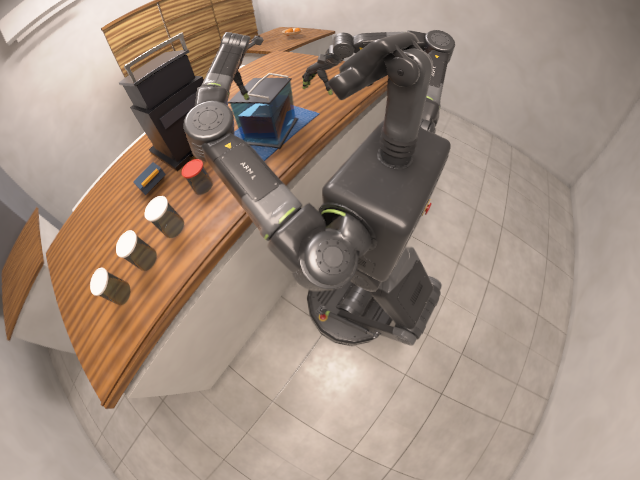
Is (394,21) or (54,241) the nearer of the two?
(54,241)

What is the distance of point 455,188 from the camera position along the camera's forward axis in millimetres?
1962

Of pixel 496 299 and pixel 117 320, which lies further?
pixel 496 299

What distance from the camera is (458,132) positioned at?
235.8 cm

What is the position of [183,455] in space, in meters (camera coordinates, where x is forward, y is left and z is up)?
(1.035, 0.956, -1.510)

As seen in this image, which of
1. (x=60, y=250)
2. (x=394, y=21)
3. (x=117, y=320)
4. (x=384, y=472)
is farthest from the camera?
(x=394, y=21)

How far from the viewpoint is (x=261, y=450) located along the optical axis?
3.615 feet

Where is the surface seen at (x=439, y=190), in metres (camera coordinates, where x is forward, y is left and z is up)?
(1.954, -1.058, 0.438)

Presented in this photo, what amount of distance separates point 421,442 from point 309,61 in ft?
9.087

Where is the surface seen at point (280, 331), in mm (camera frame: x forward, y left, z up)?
(1482, 254, -589)

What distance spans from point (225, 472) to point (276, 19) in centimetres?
520.8

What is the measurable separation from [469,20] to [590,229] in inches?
98.28

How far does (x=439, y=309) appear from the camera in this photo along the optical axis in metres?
1.488

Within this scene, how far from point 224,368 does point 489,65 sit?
371.8 cm

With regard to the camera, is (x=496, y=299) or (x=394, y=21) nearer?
(x=496, y=299)

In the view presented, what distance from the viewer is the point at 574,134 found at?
149.8 centimetres

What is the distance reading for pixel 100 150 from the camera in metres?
1.983

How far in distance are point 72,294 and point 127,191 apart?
1.988 ft

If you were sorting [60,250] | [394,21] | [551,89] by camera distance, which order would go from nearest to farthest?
[60,250] < [551,89] < [394,21]

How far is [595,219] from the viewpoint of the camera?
1.323 meters

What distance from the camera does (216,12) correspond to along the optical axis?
168.3 centimetres

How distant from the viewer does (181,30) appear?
1.545m

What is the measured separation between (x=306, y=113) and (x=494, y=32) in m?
2.401
